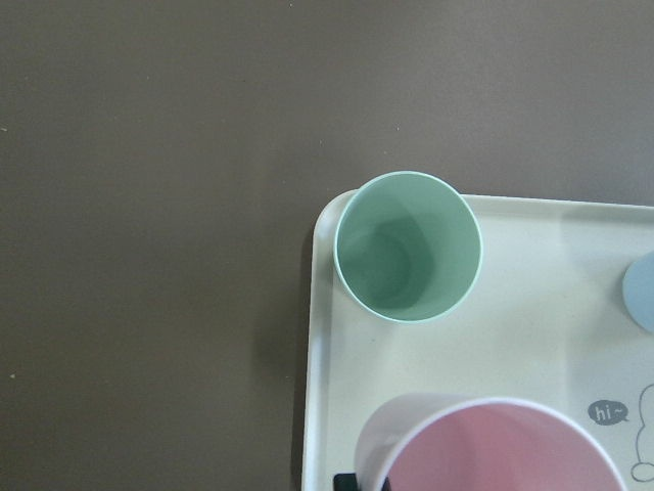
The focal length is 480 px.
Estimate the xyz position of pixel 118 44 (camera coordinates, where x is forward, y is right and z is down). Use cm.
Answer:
(32.8, -14.5, -14.1)

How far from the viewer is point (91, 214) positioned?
0.308 metres

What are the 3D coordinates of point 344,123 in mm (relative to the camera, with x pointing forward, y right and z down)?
(334, 12, -88)

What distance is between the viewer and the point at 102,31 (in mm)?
329

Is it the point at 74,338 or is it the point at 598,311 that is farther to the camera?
the point at 598,311

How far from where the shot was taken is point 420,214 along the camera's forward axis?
280 millimetres

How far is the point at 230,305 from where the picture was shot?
307mm

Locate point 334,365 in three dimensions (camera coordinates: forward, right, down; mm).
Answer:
(305, 5, 75)

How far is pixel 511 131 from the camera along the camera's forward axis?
1.134 feet

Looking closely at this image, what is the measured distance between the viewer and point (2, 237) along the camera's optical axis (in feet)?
0.985

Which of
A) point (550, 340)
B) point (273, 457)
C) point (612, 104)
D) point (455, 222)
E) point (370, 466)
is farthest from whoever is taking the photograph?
point (612, 104)

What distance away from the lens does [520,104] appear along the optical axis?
35.0cm

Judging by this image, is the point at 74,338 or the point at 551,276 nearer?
the point at 74,338

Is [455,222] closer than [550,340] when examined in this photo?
Yes

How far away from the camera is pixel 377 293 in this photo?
12.31 inches

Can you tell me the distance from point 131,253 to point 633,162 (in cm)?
36.1

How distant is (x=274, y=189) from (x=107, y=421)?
0.178 metres

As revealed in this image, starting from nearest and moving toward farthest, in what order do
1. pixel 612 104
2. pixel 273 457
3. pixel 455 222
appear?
pixel 455 222, pixel 273 457, pixel 612 104

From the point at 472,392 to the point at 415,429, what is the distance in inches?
5.54

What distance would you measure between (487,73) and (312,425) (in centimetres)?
27.7

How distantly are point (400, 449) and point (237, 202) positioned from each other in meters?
0.199

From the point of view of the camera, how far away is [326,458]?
0.971ft

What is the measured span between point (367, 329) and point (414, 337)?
3.2 centimetres
